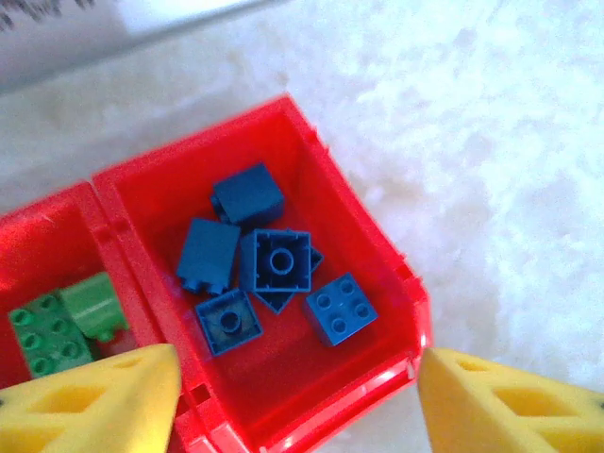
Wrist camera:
**Question:** Is the blue brick seen at (227,316) within a radius of 7.6 cm around the gripper fingertips?
A: Yes B: No
**Answer:** B

**Question:** is the green brick seen at (53,344) more right than the gripper fingers
A: Yes B: No
**Answer:** B

**Question:** How far are the tips of the gripper jaws from the blue lego seen at (338,310)?
A: 12.5 cm B: 8.5 cm
**Answer:** A

**Question:** Along the approach axis only, how far from the fingertips to the green brick seen at (53,344)?
A: 9.1 cm B: 4.2 cm C: 1.9 cm
**Answer:** A

